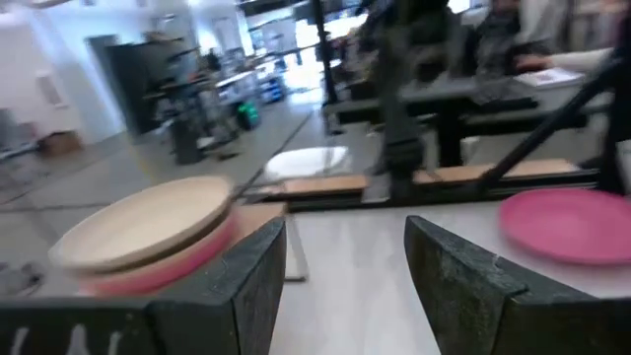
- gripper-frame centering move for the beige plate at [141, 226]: Left: 236 mm, then down: 137 mm.
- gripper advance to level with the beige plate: 262 mm.
